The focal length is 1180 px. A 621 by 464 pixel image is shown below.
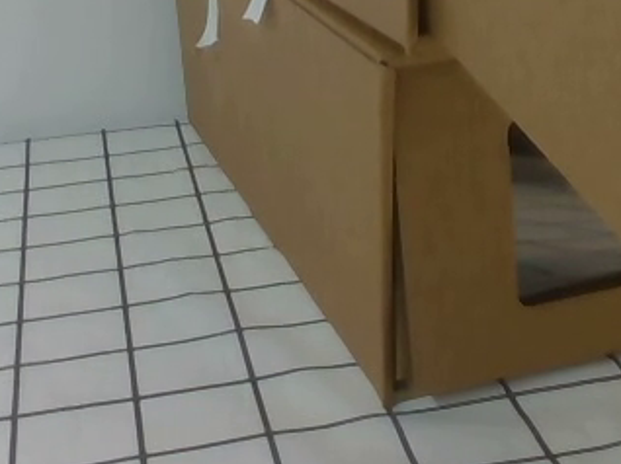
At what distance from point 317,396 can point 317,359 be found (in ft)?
0.08

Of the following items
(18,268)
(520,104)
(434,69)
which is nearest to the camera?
(520,104)

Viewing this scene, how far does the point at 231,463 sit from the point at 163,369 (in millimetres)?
72

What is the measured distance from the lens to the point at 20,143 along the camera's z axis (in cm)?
72.9

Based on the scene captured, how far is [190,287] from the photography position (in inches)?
21.30

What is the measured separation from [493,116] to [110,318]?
0.680 feet

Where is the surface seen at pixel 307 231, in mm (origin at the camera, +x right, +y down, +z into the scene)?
(-1, 0, 507)

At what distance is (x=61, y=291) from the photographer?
21.57 inches

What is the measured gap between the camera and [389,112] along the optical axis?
1.284 ft

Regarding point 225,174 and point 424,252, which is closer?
point 424,252

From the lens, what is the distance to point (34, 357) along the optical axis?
0.50m

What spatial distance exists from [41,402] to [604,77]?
275 mm

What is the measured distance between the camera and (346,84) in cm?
42.3

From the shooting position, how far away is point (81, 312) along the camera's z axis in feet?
1.74

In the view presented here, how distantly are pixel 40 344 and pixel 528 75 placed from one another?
0.893ft

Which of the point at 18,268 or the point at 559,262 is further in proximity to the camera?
the point at 18,268

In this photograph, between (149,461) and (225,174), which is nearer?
(149,461)

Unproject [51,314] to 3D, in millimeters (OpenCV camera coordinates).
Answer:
(-115, 37, 529)

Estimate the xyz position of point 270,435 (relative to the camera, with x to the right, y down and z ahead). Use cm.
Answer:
(-1.4, 7.3, 43.2)

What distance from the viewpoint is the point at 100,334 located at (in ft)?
1.67

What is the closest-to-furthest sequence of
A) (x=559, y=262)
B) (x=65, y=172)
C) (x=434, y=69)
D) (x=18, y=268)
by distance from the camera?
(x=434, y=69) → (x=559, y=262) → (x=18, y=268) → (x=65, y=172)

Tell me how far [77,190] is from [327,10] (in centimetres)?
26.4

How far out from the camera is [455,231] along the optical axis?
0.41 meters
